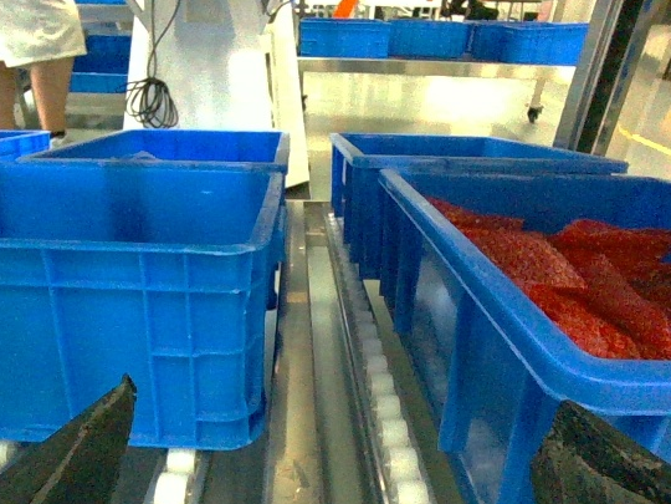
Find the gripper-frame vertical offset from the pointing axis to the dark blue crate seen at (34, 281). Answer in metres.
down by 0.090 m
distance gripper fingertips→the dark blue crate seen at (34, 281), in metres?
0.286 m
